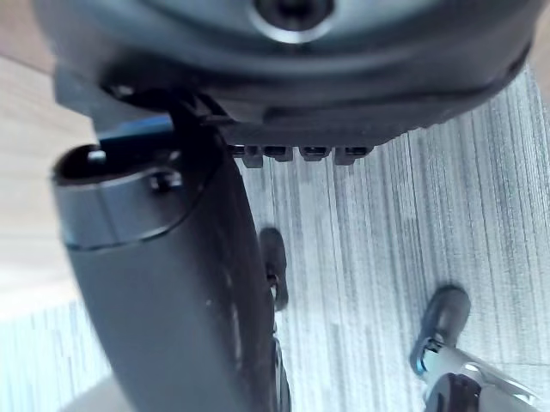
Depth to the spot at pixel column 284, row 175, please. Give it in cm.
I'd estimate 58.7 cm.

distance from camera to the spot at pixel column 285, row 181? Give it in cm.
It's about 58.8 cm away.

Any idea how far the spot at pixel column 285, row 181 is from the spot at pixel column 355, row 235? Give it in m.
Looks like 0.193 m.

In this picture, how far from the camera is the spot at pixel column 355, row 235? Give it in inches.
The camera is 21.3 in from the spot at pixel column 355, row 235.

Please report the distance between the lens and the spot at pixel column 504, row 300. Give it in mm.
458 mm, roughly.

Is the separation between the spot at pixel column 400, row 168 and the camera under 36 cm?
nope

